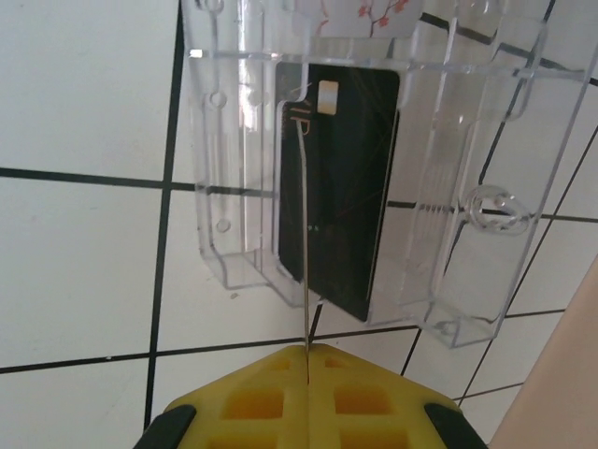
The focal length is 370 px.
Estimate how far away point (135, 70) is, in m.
0.15
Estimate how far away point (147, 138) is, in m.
0.16
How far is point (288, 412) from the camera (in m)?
0.06
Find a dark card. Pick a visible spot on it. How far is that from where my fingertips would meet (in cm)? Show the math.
Where the fingertips would meet: at (306, 364), depth ≈ 9.3 cm
Dark card: at (345, 187), depth ≈ 13.5 cm
Forward = object depth - fingertip depth = 13.5 - 9.3 = 4.2 cm
Right of the fingertips ≈ 1.5 cm
Down from the fingertips ≈ -4.9 cm
Straight-line distance = √(forward² + right² + down²) = √(4.2² + 1.5² + (-4.9)²) = 6.6 cm
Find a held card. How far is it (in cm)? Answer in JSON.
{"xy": [346, 206], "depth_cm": 13.8}
